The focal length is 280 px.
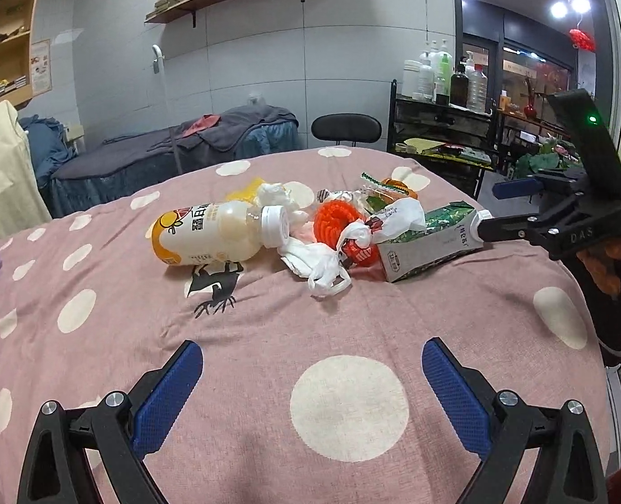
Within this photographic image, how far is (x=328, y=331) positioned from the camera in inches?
7.48

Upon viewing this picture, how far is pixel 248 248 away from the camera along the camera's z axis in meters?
0.25

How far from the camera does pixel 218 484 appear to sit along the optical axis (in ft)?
0.34

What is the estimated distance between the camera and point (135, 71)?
1.38 meters

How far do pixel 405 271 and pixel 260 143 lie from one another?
0.80 meters

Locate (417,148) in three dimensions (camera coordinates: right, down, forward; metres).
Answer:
(0.309, -0.304, 0.717)

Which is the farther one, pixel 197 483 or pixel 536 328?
pixel 536 328

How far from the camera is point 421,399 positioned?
0.442 ft

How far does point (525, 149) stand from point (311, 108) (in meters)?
3.31

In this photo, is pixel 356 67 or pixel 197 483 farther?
pixel 356 67

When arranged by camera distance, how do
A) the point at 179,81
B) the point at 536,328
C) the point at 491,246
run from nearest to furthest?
the point at 536,328 → the point at 491,246 → the point at 179,81

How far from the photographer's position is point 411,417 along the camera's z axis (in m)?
0.13

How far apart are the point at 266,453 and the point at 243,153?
0.89 m

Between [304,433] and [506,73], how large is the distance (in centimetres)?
481.3

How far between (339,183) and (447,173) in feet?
2.07

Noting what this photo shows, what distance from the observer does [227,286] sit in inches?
9.18

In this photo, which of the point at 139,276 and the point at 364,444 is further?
the point at 139,276

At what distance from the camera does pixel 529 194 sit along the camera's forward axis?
0.715 feet

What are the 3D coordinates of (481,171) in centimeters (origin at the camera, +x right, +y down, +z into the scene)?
(58.2, -28.2, 78.0)

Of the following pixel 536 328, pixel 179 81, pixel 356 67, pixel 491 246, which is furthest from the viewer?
pixel 179 81

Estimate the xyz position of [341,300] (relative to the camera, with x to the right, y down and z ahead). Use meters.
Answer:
(0.025, 0.039, 0.218)

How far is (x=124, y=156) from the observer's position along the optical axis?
0.99 metres

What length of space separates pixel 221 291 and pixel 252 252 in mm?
47
